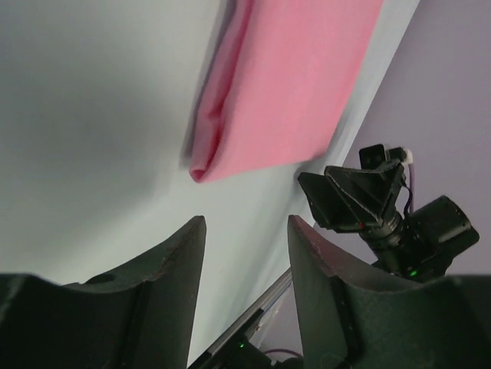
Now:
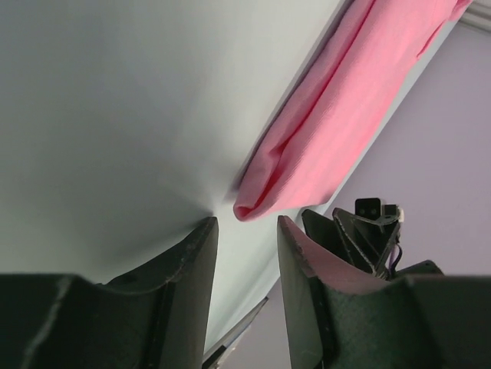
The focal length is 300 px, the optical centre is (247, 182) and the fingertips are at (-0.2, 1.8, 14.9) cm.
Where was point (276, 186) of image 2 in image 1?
[220, 147]
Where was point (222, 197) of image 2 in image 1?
[177, 164]
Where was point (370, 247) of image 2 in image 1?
[371, 197]
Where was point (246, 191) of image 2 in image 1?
[196, 155]
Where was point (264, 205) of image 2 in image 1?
[213, 166]
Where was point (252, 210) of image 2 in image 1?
[205, 171]
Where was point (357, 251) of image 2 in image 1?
[357, 204]
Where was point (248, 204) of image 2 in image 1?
[200, 167]
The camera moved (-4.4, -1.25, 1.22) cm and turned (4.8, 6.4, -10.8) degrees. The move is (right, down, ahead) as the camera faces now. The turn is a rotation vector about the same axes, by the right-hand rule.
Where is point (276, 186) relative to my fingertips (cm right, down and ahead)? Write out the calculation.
In image 1: (220, 147)
Lens distortion: small
Without the rotation = (220, 147) rotated by (-4.8, -6.4, 10.8) degrees = (191, 164)
Parallax in x = 191 - 276 = -85 px
Pixels from centre = 191 - 247 = -56 px
Depth = (focal length × move right - pixels from centre × move ahead) / parallax = (300 × (-4.4) - (-56) × 1.22) / (-85) = (-1320 - (-68.32)) / (-85) = -1251.68 / (-85) = 14.7 cm
Right of the camera = (x - centre x) × depth / focal length = (276 - 247) × 14.7 / 300 = 1.4 cm
Down from the camera = (y - centre y) × depth / focal length = (186 - 182) × 14.7 / 300 = 0.2 cm
From the fingertips = (right, down, depth) - fingertips = (1.4, 0.2, 14.7) - (-0.2, 1.8, 14.9) = (1.6, -1.6, -0.2) cm
If I closed now, would that point be between the fingertips? maybe
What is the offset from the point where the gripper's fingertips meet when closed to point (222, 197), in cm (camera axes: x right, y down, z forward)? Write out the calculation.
In image 1: (177, 164)
Lens distortion: small
Without the rotation = (177, 164) rotated by (-4.8, -6.4, 10.8) degrees = (143, 172)
Parallax in x = 143 - 222 = -79 px
Pixels from centre = 143 - 247 = -104 px
Depth = (focal length × move right - pixels from centre × move ahead) / parallax = (300 × (-4.4) - (-104) × 1.22) / (-79) = (-1320 - (-126.88)) / (-79) = -1193.12 / (-79) = 15.1 cm
Right of the camera = (x - centre x) × depth / focal length = (222 - 247) × 15.1 / 300 = -1.3 cm
Down from the camera = (y - centre y) × depth / focal length = (197 - 182) × 15.1 / 300 = 0.8 cm
From the fingertips = (right, down, depth) - fingertips = (-1.3, 0.8, 15.1) - (-0.2, 1.8, 14.9) = (-1.1, -1.0, 0.2) cm
If I closed now, would that point be between the fingertips? maybe
